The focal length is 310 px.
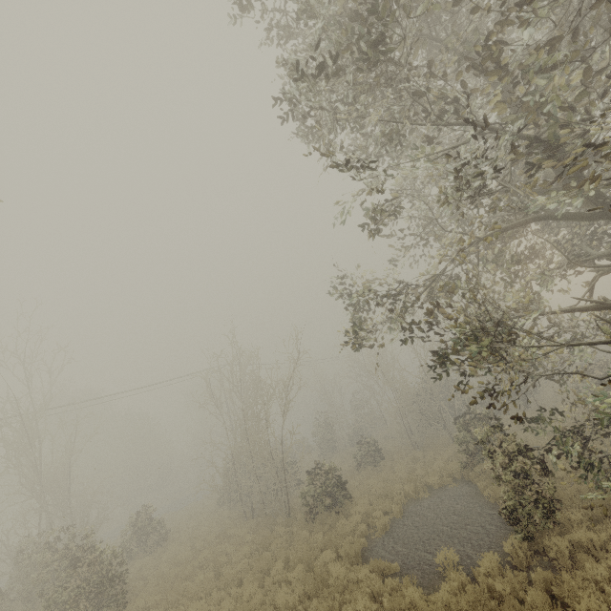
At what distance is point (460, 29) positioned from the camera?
7.15 metres

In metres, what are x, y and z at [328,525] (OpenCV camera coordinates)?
(1.06, 10.01, 13.90)

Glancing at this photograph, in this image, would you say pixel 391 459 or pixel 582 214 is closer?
pixel 582 214

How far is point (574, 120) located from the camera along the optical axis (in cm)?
522

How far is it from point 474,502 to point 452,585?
221 inches

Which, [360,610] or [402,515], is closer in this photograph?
[360,610]

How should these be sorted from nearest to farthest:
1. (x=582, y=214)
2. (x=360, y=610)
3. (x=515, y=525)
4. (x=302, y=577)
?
(x=582, y=214), (x=360, y=610), (x=515, y=525), (x=302, y=577)

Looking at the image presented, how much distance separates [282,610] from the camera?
30.1 feet

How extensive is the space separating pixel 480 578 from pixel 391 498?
798 centimetres

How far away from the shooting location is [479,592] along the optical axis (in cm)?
696

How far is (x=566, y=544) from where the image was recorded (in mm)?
7230

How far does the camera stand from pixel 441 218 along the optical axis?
11.0m

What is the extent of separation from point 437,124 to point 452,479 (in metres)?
16.0

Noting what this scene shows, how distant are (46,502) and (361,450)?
20.6 m

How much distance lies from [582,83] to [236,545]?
2031cm

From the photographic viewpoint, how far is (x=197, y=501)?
102 feet

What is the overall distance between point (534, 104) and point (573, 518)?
9.99 meters

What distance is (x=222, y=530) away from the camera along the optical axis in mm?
18922

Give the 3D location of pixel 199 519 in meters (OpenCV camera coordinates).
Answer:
(-8.04, 16.19, 23.08)

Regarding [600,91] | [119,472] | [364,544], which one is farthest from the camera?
[119,472]

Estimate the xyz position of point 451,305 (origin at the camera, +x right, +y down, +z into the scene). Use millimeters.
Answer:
(3012, 10, 6320)
